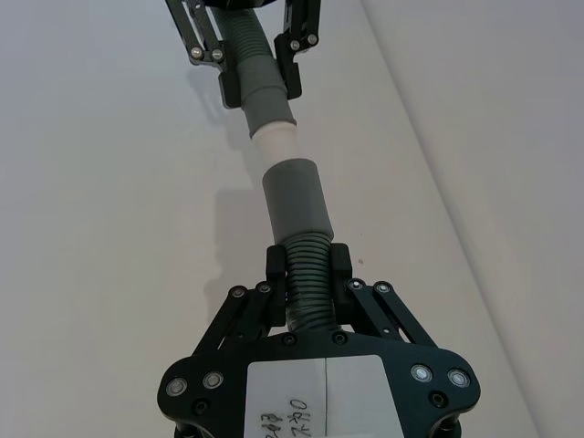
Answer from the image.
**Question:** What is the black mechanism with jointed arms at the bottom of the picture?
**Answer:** A robot gripper

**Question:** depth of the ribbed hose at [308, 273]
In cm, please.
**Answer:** 15.6

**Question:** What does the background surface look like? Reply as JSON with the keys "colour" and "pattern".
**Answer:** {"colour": "pale grey or off-white", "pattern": "plain"}

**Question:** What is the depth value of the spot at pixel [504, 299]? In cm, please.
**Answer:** 36.6

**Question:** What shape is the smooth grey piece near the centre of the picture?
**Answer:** Cylindrical

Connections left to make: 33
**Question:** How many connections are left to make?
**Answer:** 33 connections

